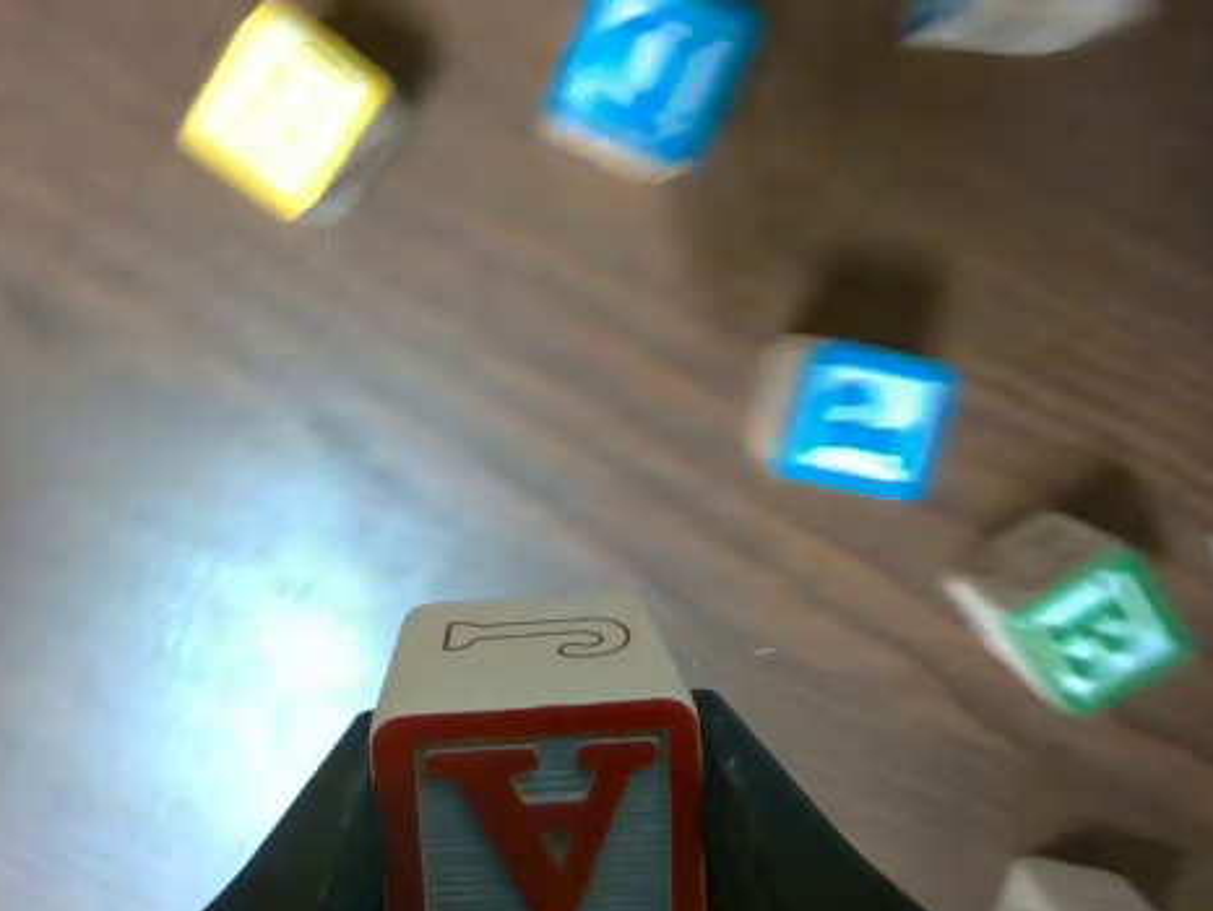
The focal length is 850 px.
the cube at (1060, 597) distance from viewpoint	18.1 centimetres
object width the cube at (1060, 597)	3.6 centimetres
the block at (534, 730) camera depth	8.1 centimetres
